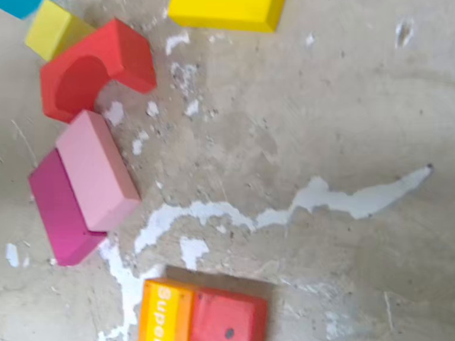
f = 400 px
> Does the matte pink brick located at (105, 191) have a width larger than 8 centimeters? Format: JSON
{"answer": false}
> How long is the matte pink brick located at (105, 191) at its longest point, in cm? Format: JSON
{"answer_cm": 6}
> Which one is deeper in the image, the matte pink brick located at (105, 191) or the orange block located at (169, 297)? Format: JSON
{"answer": "matte pink brick"}
